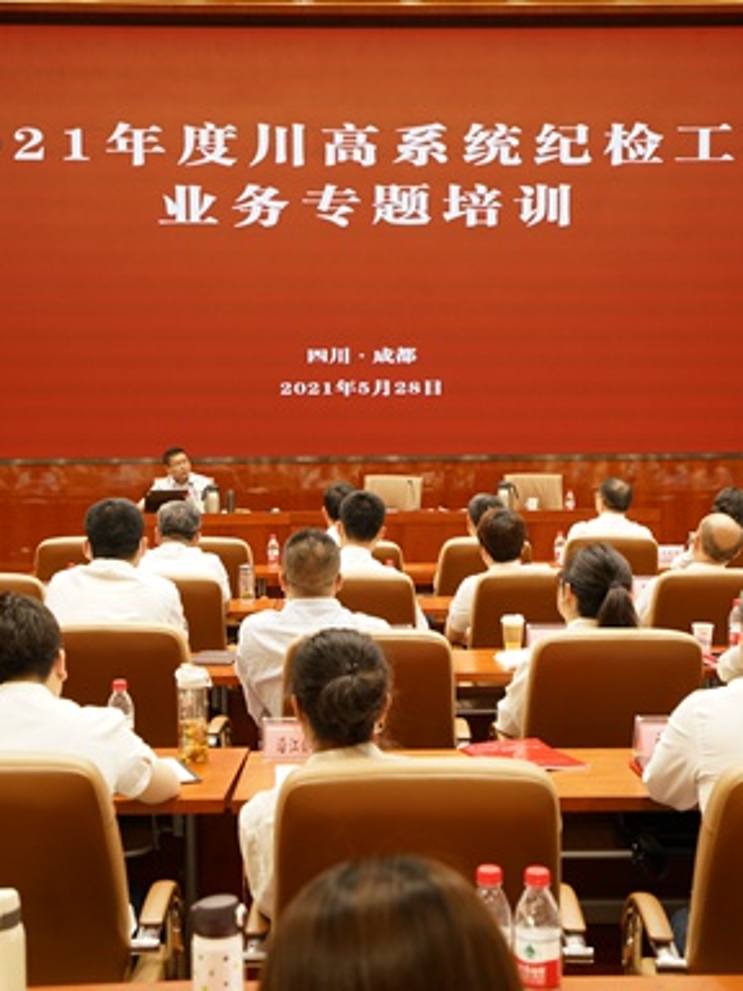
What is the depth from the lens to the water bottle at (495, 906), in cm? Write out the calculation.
Edge pixels: (492, 863), (512, 951)
Real size across the line of sight: about 12.6 cm
Size in the image = sqrt((512 - 492)^2 + (951 - 863)^2) = 90 px
Focal length: about 1440 px
Distance from the camera = focal length * real size / size in the image = 1440 * 12.6 / 90 = 201.6 cm
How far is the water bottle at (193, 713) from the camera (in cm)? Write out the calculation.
Edge pixels: (192, 663), (197, 763)
Real size across the line of sight: about 23.3 cm
Size in the image = sqrt((197 - 192)^2 + (763 - 663)^2) = 100 px
Distance from the camera = focal length * real size / size in the image = 1440 * 23.3 / 100 = 335.5 cm
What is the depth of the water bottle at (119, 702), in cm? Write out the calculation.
Edge pixels: (117, 678), (130, 726)
Real size across the line of sight: about 11.7 cm
Size in the image = sqrt((130 - 117)^2 + (726 - 678)^2) = 50 px
Distance from the camera = focal length * real size / size in the image = 1440 * 11.7 / 50 = 337.0 cm
